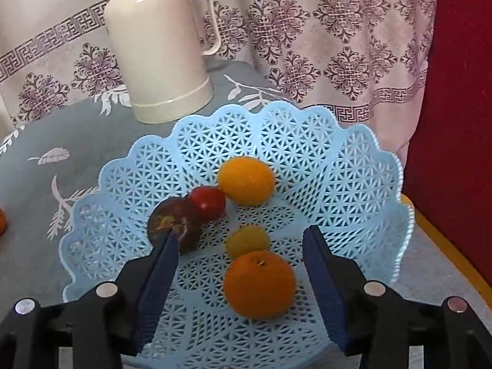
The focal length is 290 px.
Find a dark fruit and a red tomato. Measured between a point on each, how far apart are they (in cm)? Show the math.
Dark fruit: at (176, 214), depth ≈ 19.3 cm
Red tomato: at (207, 199), depth ≈ 21.1 cm
Gap across the image ≈ 2.2 cm
Depth gap = 21.1 − 19.3 = 1.8 cm
Distance = √(gap across the image² + depth gap²) = √(2.2² + 1.8²) = 2.8 cm
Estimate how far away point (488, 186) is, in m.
0.655
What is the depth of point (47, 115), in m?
0.569
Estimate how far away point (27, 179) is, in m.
0.333
